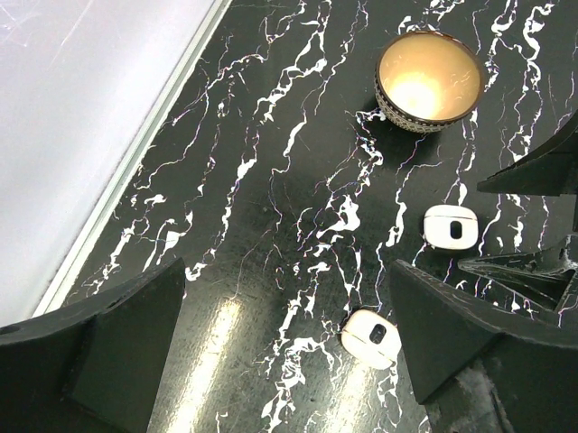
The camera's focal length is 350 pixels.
- Measure the width of the brass-coloured bowl from the image. Measure in cm.
- Around 11.3 centimetres
- Give the depth of the brass-coloured bowl relative to the camera. Measure in cm.
- Around 39.3 centimetres
